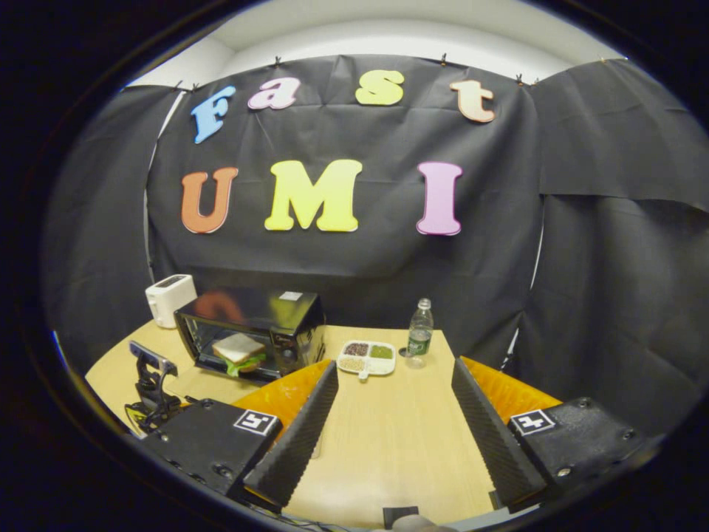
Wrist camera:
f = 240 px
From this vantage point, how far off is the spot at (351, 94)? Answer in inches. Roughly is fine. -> 27 inches
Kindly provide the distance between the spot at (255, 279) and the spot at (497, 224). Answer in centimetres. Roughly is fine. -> 93 centimetres
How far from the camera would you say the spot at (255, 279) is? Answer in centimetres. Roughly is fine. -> 84 centimetres
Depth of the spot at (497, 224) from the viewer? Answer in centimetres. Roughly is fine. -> 74 centimetres
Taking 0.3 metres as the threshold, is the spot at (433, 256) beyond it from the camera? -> yes
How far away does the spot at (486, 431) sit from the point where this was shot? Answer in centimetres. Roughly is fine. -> 7 centimetres
